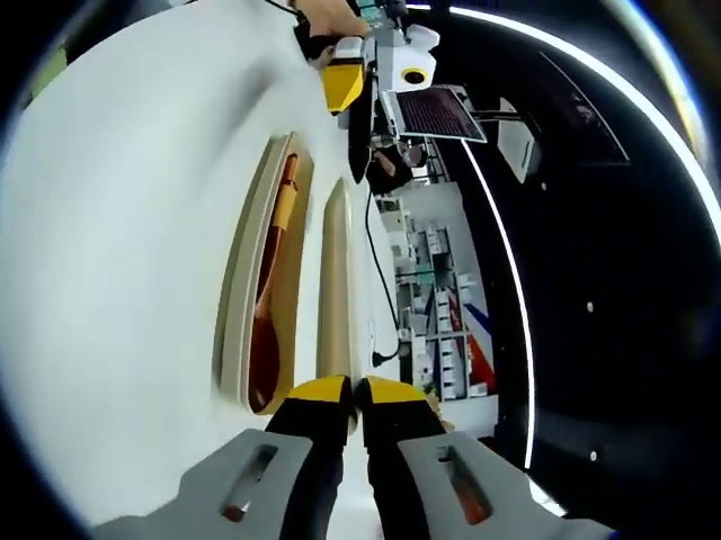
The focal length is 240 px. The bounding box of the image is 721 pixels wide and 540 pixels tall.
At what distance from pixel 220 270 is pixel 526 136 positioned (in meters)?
3.33

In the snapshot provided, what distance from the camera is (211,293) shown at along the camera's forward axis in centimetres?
11.9

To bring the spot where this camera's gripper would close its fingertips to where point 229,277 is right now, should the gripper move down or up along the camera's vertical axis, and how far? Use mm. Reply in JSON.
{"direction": "up", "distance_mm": 50}

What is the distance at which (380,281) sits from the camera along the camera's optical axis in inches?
27.76

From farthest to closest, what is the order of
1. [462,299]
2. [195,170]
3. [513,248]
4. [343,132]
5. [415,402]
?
[462,299] > [513,248] > [343,132] > [195,170] > [415,402]

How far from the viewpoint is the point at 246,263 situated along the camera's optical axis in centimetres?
13.7

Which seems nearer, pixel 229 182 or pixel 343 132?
pixel 229 182

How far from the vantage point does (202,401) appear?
0.09 meters

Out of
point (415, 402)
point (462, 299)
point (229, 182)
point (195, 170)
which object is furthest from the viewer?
point (462, 299)

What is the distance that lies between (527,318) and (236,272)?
3.92 meters

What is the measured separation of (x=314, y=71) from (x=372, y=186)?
6.447 feet

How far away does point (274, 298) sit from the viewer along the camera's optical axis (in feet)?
0.55

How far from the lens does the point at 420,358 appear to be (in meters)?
2.88

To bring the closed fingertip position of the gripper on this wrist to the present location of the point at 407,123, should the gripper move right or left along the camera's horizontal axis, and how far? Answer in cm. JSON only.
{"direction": "right", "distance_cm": 11.9}

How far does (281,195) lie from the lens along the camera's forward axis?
191 millimetres

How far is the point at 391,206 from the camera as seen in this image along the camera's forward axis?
3.71 meters

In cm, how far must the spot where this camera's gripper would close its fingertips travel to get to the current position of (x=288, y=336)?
6.9

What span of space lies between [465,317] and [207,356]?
521.6 centimetres

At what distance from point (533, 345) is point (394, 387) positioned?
3905 mm

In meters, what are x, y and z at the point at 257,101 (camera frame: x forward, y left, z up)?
(0.168, 0.094, 0.158)

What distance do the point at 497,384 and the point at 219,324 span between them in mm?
5371

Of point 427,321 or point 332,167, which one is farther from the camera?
point 427,321

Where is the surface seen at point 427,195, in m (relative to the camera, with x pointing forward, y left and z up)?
(5.704, -1.797, 1.913)

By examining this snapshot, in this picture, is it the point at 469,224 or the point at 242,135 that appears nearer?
the point at 242,135

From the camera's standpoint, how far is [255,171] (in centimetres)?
17.0

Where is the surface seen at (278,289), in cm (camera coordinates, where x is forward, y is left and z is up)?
(17.2, 5.9, -1.5)

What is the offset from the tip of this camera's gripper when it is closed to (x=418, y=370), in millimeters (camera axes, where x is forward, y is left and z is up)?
(2611, -760, -1221)
